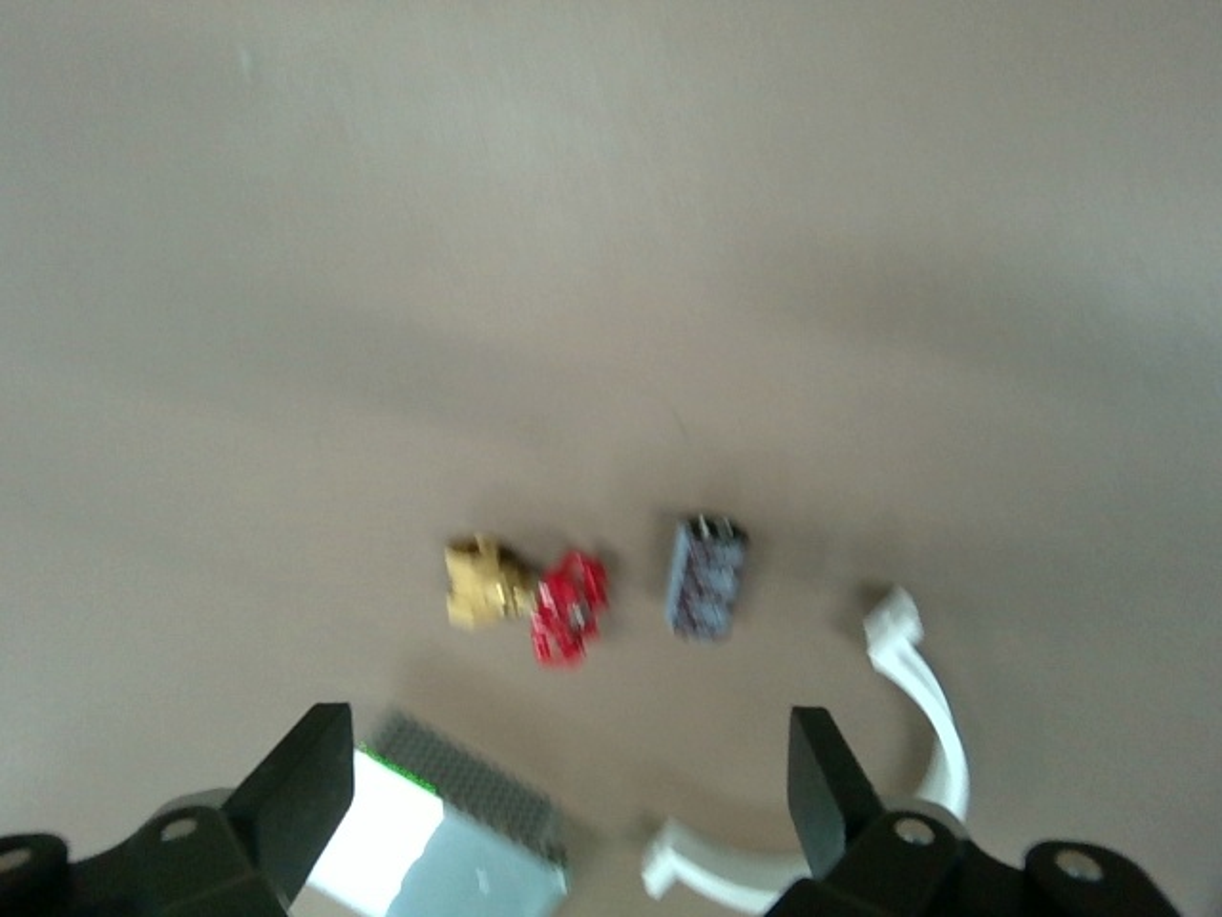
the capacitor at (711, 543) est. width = 2.9 cm.
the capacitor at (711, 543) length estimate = 5.3 cm.
